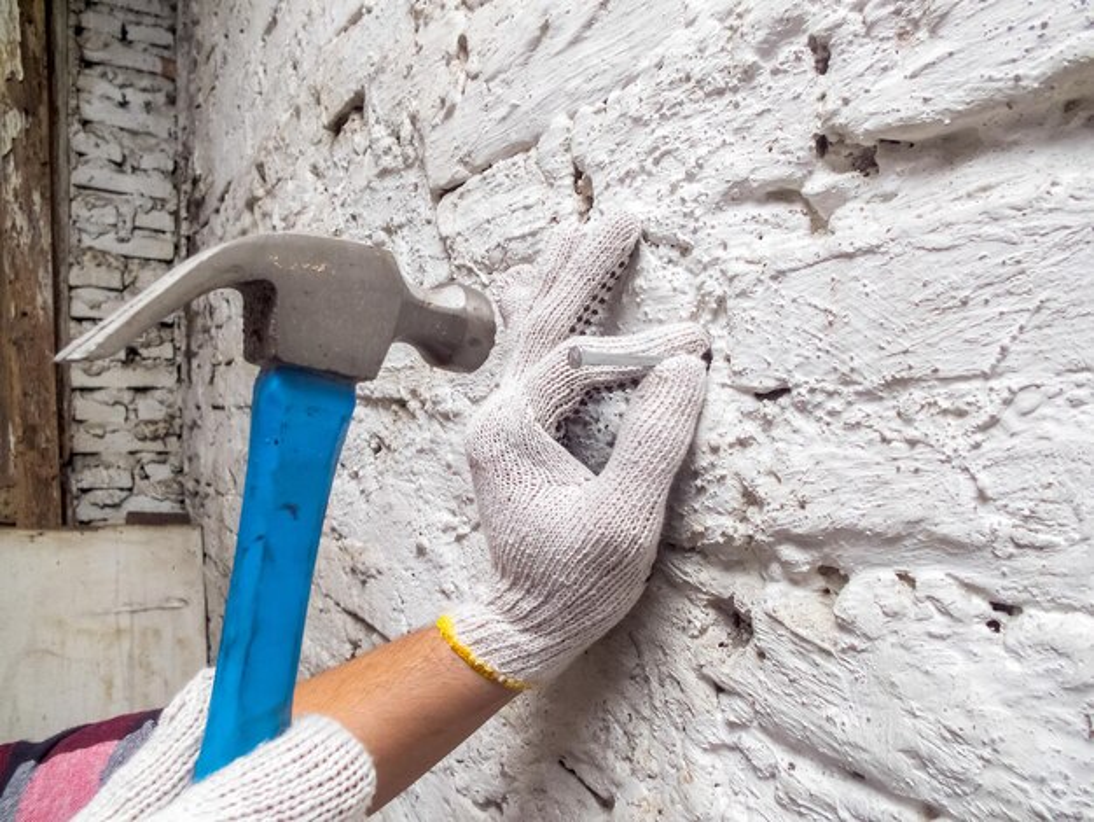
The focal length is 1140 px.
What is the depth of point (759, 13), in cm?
39.0
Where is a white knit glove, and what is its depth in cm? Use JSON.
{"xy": [549, 490], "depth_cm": 40.4}
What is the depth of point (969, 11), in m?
0.33
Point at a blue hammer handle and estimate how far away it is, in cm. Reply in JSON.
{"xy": [275, 558], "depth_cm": 39.3}
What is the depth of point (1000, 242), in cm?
32.9
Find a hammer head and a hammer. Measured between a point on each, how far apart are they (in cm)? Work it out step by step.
Hammer head: at (313, 308), depth ≈ 38.7 cm
Hammer: at (294, 429), depth ≈ 38.9 cm
Offset across the image ≈ 4.1 cm
Depth offset = 38.9 − 38.7 = 0.2 cm
Total distance = √(offset across the image² + depth offset²) = √(4.1² + 0.2²) = 4.1 cm
